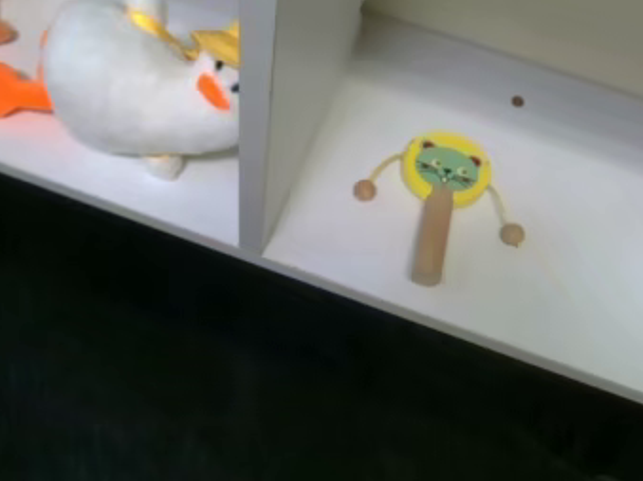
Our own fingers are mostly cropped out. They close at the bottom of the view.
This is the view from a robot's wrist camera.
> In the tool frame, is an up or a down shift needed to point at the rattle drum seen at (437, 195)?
down
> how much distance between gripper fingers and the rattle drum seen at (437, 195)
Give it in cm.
27.8 cm
